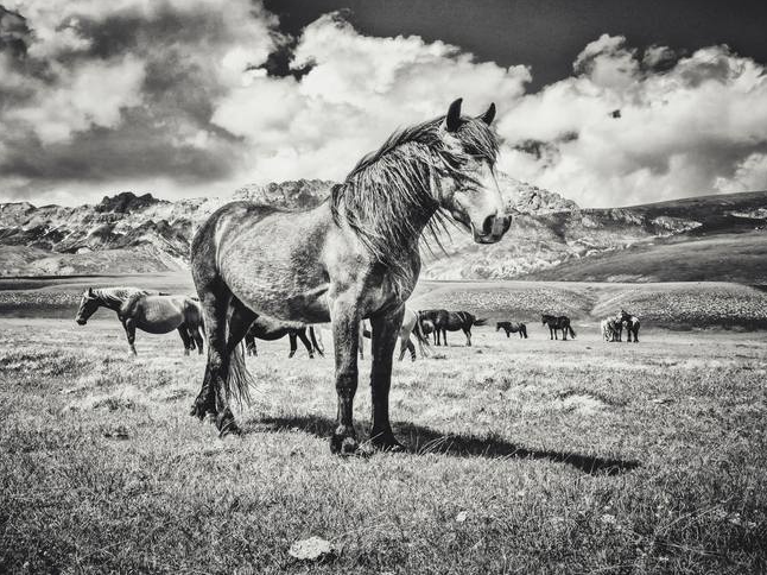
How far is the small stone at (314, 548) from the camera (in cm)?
317.4
